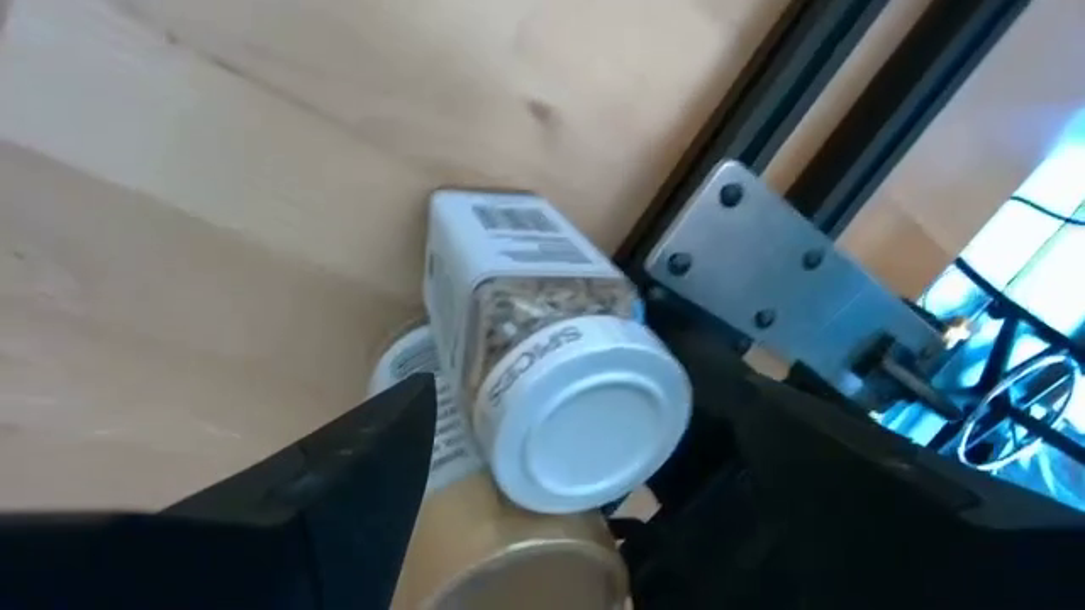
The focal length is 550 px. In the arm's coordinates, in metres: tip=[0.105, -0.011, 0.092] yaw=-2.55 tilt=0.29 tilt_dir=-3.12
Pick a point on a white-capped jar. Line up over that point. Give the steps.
White-capped jar: pixel (567, 375)
Going straight down, the gripper lands at: (500, 213)
Offset right in the image ~ -0.006 m (as if seen from straight overhead; perspective puts the point's pixel right of the landing spot)
Offset up in the image ~ 0.003 m
Image right, in the arm's axes = (cos(yaw), sin(yaw)) = (cos(-2.55), sin(-2.55)) = (-0.830, -0.558)
Image up, in the arm's axes = (-sin(yaw), cos(yaw)) = (0.558, -0.830)
Move = offset right * image right + offset up * image up = -0.006 * (-0.830, -0.558) + 0.003 * (0.558, -0.830) = (0.007, 0.001) m
Goal = tip + move = (0.105, -0.011) + (0.007, 0.001) = (0.112, -0.010) m
Length of the move = sqrt(0.007**2 + 0.001**2) = 0.007 m
Lined up to begin with (within 0.02 m)? 0.007 < 0.02, so yes
